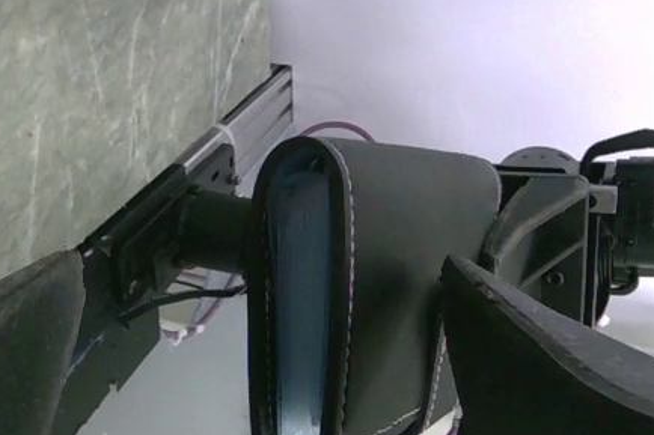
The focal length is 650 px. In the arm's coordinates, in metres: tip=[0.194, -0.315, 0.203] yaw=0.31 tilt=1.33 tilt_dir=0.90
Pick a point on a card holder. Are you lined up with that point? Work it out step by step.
Card holder: pixel (365, 208)
Going straight down, the gripper lands at: (259, 266)
Gap right in the image ≈ -0.003 m
Gap up in the image ≈ 0.018 m
Image right, in the arm's axes = (cos(yaw), sin(yaw)) = (cos(0.31), sin(0.31)) = (0.952, 0.305)
Image up, in the arm's axes = (-sin(yaw), cos(yaw)) = (-0.305, 0.952)
Move = gap right × image right + gap up × image up = -0.003 × (0.952, 0.305) + 0.018 × (-0.305, 0.952) = (-0.008, 0.016) m
New position = tip + move = (0.194, -0.315) + (-0.008, 0.016) = (0.186, -0.299) m
Distance to move = √((-0.008)² + 0.016²) = 0.018 m
Lined up (within 0.02 m)? 0.018 < 0.02, so yes
